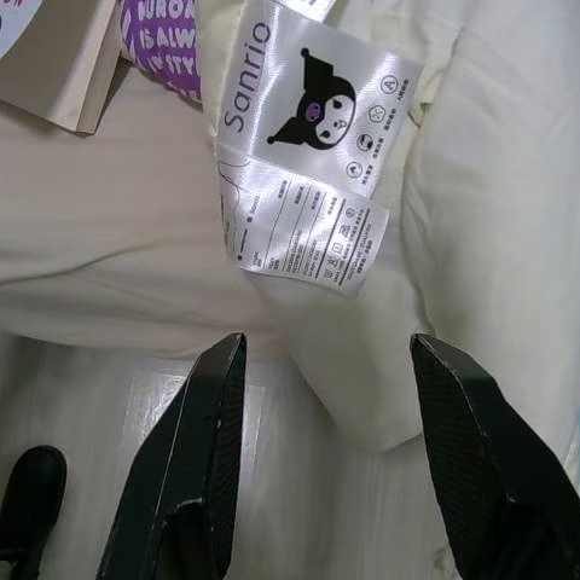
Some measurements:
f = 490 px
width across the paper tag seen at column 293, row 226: 5 cm
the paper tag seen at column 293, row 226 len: 8 cm
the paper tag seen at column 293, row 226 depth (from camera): 23 cm
